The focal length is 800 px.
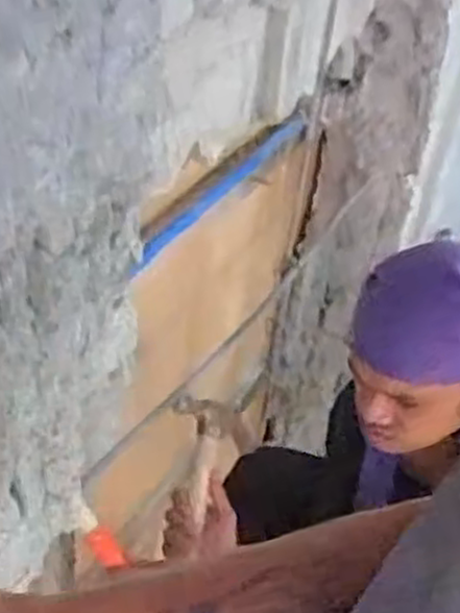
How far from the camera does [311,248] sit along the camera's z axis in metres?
1.629

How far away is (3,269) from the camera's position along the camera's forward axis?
527mm

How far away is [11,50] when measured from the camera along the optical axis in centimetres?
46.9

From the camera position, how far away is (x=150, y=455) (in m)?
1.388

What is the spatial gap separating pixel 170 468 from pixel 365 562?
40.38 inches

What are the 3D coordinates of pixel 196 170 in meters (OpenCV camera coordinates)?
(-0.047, -0.179, 1.084)

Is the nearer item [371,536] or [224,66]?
[371,536]

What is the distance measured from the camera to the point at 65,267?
60.9cm

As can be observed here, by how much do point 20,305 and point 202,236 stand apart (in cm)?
78.9

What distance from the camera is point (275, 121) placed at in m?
1.177

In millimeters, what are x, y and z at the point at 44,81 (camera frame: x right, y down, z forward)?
(-119, -142, 511)

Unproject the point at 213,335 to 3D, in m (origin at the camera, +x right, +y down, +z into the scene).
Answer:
(-0.033, 0.054, 1.461)

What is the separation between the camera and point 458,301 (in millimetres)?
872

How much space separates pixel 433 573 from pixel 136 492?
3.751ft

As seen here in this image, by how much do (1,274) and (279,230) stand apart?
1.013 metres

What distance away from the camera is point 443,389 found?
2.930 ft

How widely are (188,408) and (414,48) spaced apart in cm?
73.4

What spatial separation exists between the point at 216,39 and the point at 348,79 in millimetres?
560

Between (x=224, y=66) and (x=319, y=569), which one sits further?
(x=224, y=66)

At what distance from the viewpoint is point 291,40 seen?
1093mm
